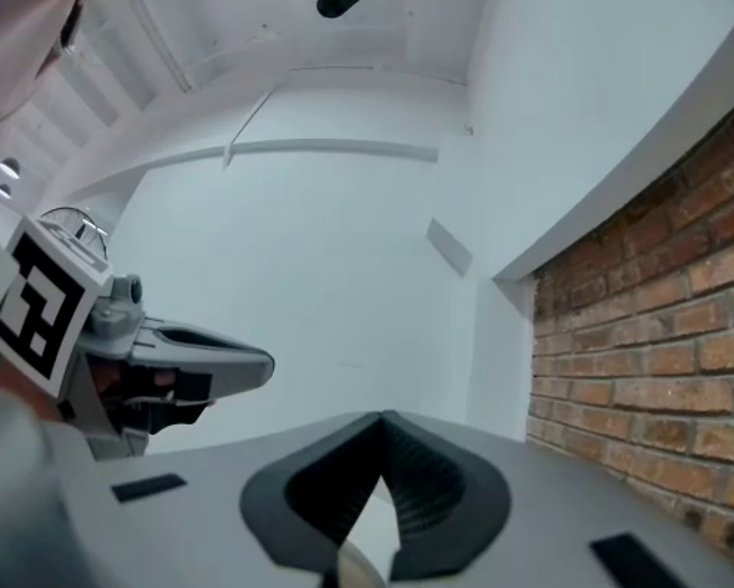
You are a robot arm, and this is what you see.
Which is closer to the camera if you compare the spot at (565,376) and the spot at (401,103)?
The spot at (565,376), I think.
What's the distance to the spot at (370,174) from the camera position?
The camera is 41 inches from the spot at (370,174).
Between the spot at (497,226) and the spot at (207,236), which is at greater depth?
Farther: the spot at (207,236)
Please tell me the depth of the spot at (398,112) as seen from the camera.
About 44 inches from the camera.
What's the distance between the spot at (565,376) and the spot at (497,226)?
Around 20 inches.
